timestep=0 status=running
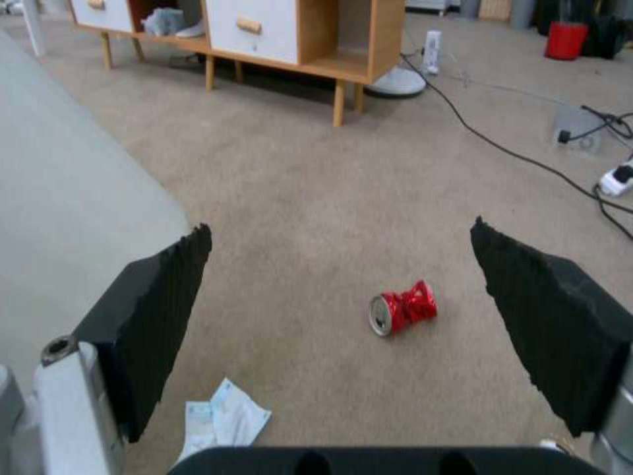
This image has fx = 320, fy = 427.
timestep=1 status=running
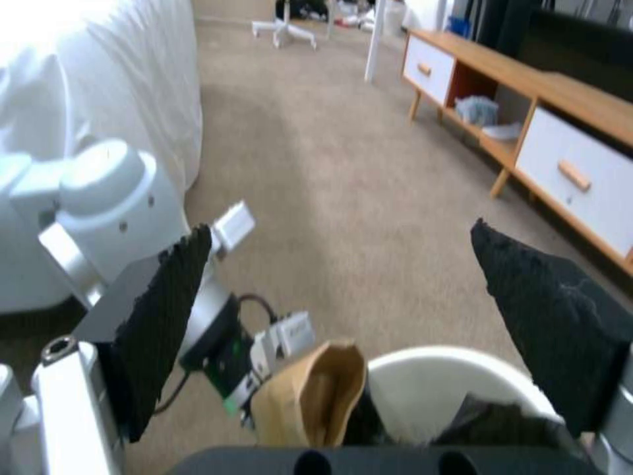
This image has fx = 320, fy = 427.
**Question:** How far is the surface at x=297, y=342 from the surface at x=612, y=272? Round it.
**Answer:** 1.38 m

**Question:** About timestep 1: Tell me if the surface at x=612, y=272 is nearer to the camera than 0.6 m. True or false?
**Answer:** False

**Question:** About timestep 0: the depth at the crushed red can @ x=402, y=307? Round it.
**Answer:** 0.57 m

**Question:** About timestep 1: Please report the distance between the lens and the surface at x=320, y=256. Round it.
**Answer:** 1.06 m

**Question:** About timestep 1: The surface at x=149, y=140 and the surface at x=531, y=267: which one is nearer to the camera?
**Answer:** The surface at x=531, y=267

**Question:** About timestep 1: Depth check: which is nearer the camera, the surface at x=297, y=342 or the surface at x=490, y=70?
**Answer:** The surface at x=297, y=342

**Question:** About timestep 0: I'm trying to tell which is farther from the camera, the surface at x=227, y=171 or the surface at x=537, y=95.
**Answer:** The surface at x=537, y=95

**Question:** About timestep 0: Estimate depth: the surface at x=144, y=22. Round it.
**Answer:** 1.59 m

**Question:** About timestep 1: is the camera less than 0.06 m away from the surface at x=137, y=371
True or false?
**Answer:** False

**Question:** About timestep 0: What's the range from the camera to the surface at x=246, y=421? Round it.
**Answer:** 0.46 m

